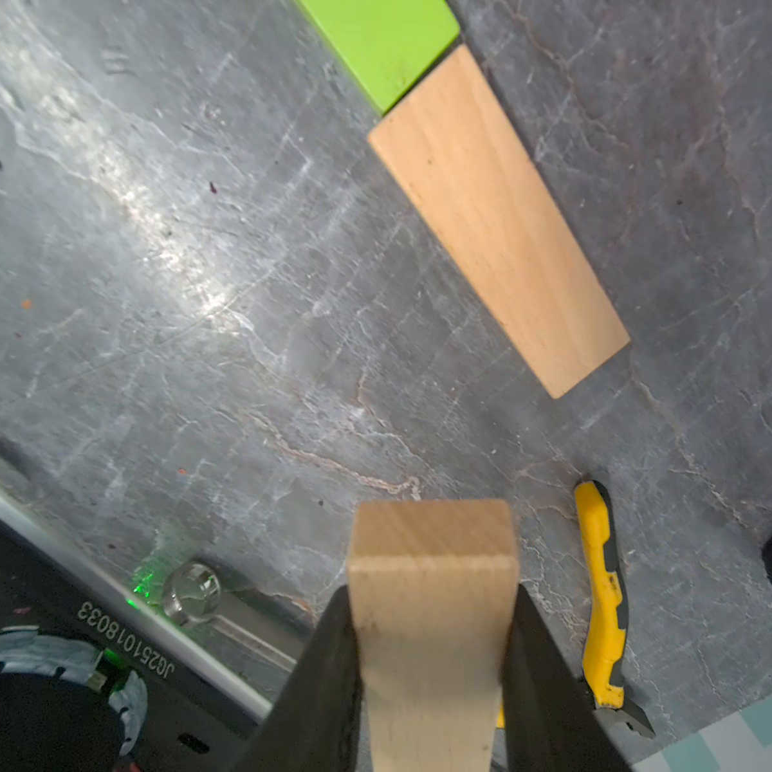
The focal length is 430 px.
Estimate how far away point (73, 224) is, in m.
0.112
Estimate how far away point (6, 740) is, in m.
0.138
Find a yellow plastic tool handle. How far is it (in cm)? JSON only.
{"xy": [608, 617], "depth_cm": 18.5}
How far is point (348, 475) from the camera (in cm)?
15.5
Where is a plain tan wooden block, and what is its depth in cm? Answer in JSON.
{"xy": [432, 564], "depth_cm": 7.2}
